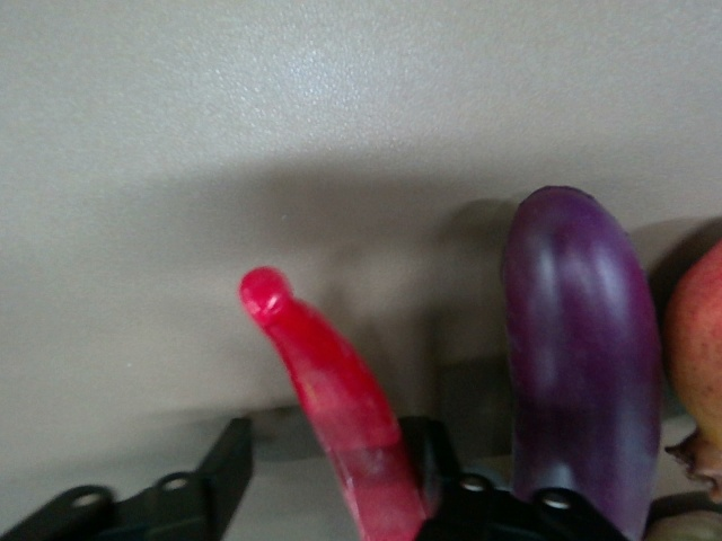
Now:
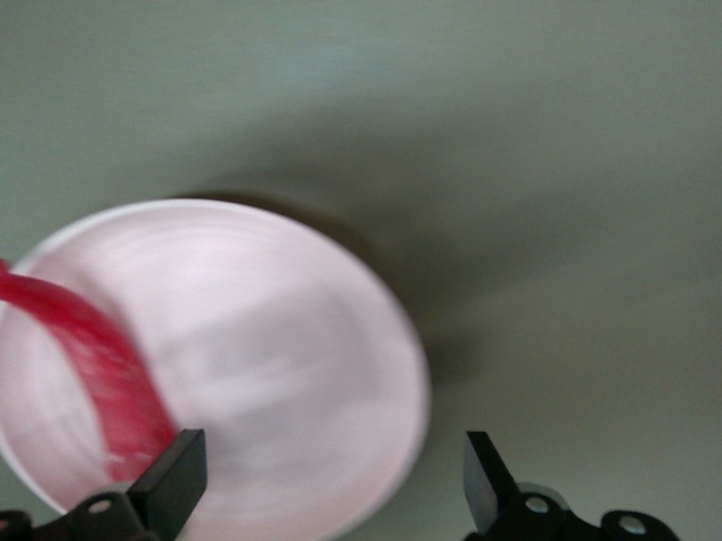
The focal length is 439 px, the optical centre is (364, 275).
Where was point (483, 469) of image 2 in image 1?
on the gripper
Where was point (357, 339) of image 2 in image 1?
out of view
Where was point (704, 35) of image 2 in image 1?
out of view
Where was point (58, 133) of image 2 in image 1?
out of view
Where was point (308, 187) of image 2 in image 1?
out of view
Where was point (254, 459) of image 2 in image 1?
out of view
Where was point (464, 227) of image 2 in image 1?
out of view
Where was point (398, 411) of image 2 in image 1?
out of view
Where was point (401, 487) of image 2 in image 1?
out of view
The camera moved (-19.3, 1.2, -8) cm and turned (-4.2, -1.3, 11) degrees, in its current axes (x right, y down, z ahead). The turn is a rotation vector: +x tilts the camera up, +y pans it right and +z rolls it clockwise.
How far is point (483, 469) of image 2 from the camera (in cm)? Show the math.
In image 1: it moves with the camera, so can't triangulate
Estimated depth: about 12.4 cm
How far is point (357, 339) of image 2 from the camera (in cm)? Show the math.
In image 1: out of view, so can't triangulate
Estimated depth: about 21.3 cm
